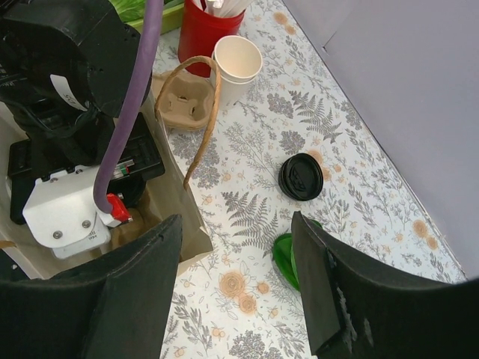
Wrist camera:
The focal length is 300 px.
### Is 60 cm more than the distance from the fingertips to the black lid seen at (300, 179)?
Yes.

